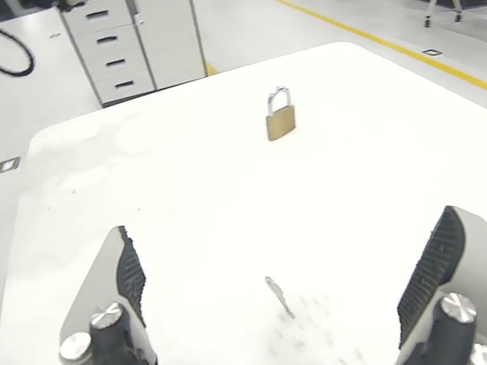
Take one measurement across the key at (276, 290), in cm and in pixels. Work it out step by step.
Real span ~ 3.9 cm
Edges: (267, 276), (294, 316)
Apparent span = sqrt((294 - 267)**2 + (316 - 276)**2) = 48 px
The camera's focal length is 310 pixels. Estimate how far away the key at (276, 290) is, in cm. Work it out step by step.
Depth = focal length * real span / apparent span = 310 * 3.9 / 48 = 25.2 cm
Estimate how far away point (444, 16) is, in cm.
307.6
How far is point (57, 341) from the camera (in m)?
0.238
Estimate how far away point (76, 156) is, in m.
0.428
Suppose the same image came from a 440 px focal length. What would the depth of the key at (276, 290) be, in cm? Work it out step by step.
Depth = focal length * real span / apparent span = 440 * 3.9 / 48 = 35.8 cm
